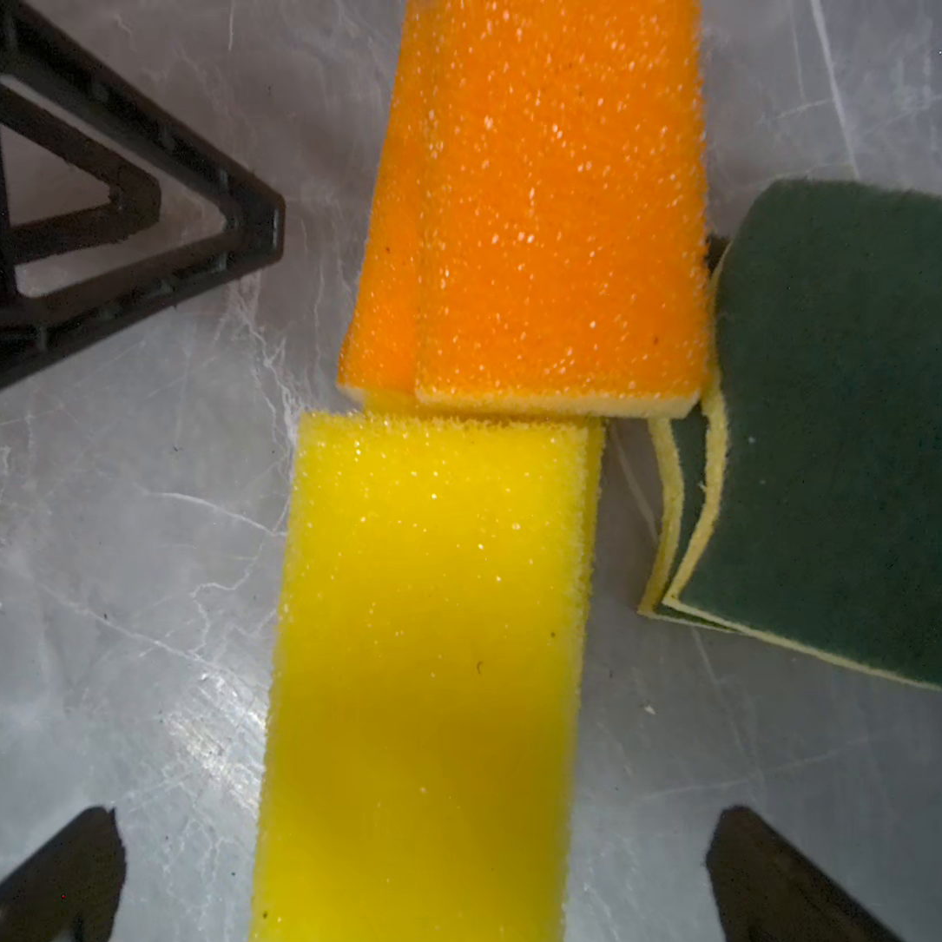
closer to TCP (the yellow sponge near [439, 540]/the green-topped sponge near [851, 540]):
The yellow sponge
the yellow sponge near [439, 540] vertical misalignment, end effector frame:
21 mm up
